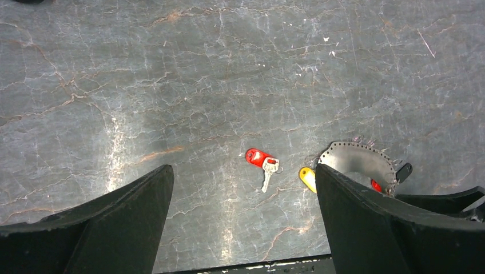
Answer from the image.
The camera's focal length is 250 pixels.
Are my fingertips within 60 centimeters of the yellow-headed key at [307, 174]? Yep.
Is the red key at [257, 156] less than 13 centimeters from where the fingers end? Nope.
